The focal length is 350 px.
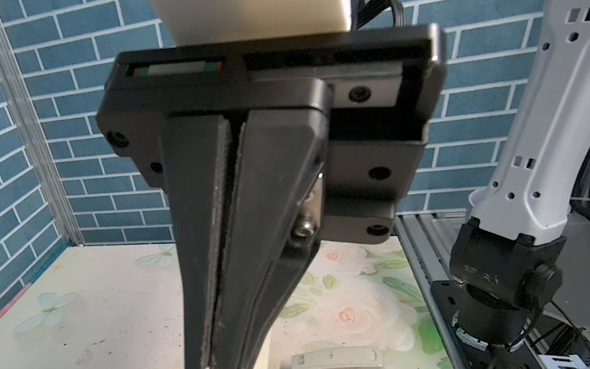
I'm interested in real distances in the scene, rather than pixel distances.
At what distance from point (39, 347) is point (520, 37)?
2.815 feet

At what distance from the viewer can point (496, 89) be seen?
69.9 cm

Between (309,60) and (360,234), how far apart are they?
6.4cm

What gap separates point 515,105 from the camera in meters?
0.708

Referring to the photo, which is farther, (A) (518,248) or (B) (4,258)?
(B) (4,258)

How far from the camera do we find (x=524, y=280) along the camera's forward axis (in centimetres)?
40.2

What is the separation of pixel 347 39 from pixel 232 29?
0.033 m

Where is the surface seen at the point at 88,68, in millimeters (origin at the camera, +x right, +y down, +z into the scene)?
(-393, -206, 650)

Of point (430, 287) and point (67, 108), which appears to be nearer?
point (430, 287)

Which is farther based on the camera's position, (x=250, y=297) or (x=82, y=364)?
(x=82, y=364)

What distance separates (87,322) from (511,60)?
774 millimetres

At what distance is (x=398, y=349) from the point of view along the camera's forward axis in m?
0.470

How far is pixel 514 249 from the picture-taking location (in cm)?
39.5

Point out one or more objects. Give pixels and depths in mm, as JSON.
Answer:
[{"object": "grey stapler", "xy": [338, 368], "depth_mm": 395}]

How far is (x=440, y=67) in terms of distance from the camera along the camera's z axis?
107mm

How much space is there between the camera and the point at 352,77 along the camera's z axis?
11.1 centimetres

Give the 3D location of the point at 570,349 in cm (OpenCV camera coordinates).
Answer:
(31.8, 18.8, 48.0)

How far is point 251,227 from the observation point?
92 mm
